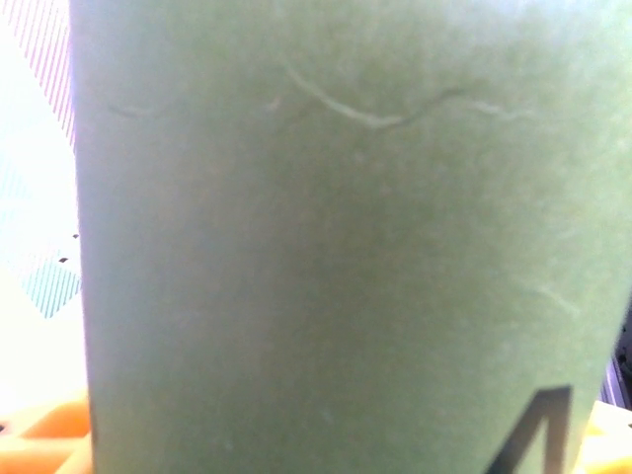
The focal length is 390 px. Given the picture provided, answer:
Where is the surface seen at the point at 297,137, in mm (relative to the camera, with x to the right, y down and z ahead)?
(-1, -11, 43)

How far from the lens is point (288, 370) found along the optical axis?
0.157 ft

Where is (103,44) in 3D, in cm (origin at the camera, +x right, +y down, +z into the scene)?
(-2.4, -2.2, 4.4)

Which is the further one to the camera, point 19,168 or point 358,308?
point 19,168

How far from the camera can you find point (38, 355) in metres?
0.537

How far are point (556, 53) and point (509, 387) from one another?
41 mm

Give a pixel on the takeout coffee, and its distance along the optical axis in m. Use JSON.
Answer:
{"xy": [326, 247], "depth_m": 0.045}

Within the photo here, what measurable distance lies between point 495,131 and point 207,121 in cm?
3.2

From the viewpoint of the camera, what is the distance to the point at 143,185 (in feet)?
0.153

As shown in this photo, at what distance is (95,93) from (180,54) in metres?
0.012

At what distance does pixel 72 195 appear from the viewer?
0.608 meters

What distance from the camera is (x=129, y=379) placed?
0.176 ft

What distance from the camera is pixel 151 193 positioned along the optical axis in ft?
0.153

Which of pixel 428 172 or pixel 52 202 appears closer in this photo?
pixel 428 172

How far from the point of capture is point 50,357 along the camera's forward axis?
0.531 meters

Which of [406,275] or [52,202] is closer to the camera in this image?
[406,275]

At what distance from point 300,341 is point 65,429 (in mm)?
49

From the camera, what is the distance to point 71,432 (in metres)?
0.066
